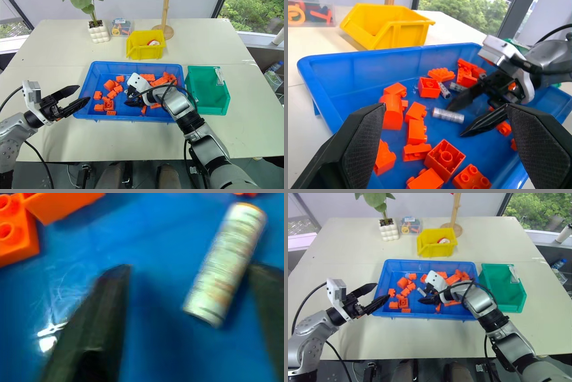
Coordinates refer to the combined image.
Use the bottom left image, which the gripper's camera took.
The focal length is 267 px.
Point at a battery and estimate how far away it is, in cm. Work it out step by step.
Position in the image: (224, 264)
Endpoints: (207, 253), (244, 271)
Apparent size = sqrt((244 - 207)^2 + (271 - 253)^2) = 41 px
Real size ≈ 1.5 cm
Depth = focal length * real size / apparent size = 267 * 1.5 / 41 = 9.8 cm
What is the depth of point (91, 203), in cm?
12.7
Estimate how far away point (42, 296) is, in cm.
11.3
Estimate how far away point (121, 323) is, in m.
0.08
